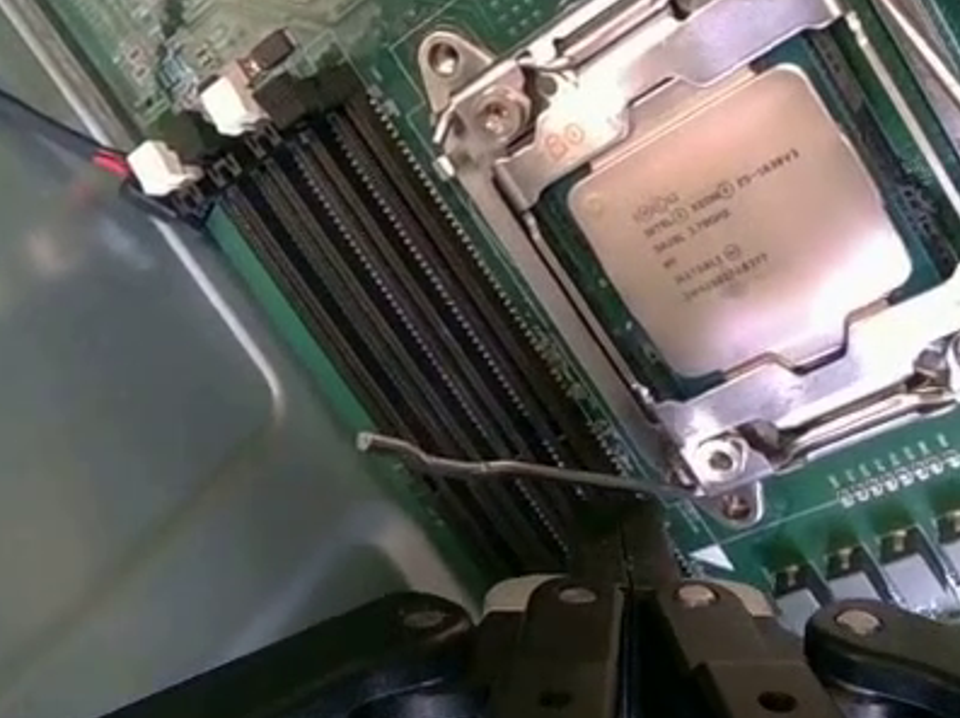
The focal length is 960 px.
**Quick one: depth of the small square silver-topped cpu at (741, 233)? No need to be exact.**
The camera is 15 centimetres from the small square silver-topped cpu at (741, 233).

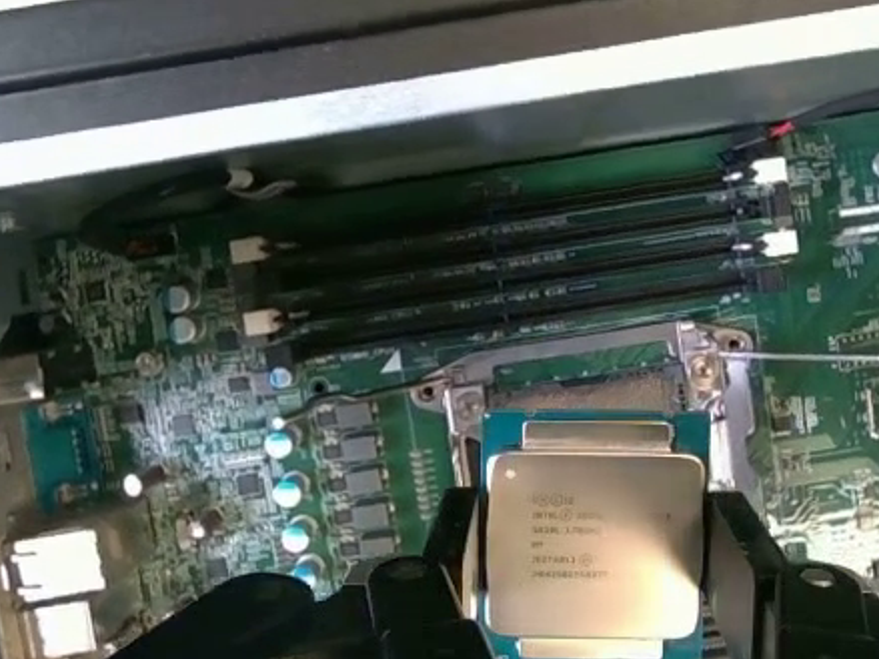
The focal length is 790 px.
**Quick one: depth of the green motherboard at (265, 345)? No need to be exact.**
The camera is 24 centimetres from the green motherboard at (265, 345).

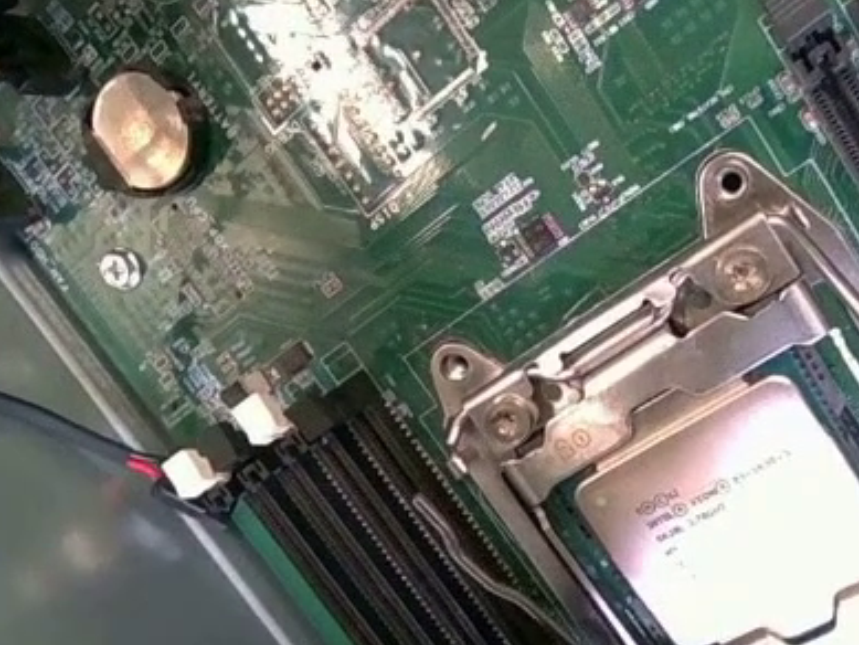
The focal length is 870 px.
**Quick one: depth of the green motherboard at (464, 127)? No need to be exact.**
The camera is 14 centimetres from the green motherboard at (464, 127).

